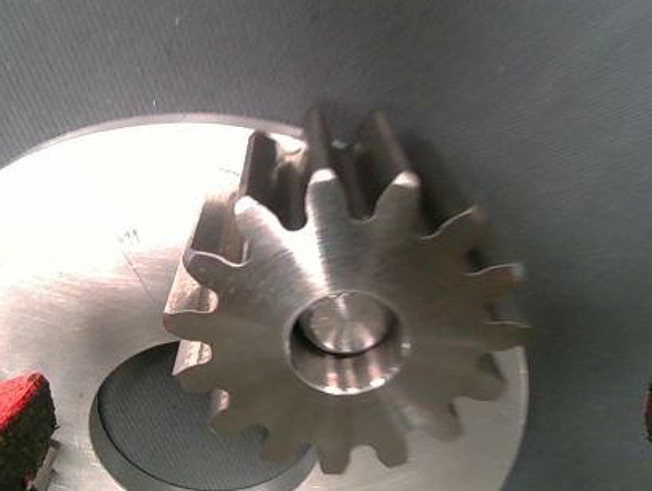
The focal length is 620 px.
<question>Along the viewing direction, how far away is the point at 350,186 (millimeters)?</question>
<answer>78</answer>
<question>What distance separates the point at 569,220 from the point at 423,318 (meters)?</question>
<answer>0.052</answer>
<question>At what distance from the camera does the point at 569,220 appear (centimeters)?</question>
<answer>11.9</answer>
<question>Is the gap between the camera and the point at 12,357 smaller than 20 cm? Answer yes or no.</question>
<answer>yes</answer>
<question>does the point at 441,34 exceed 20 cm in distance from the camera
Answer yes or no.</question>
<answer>no</answer>
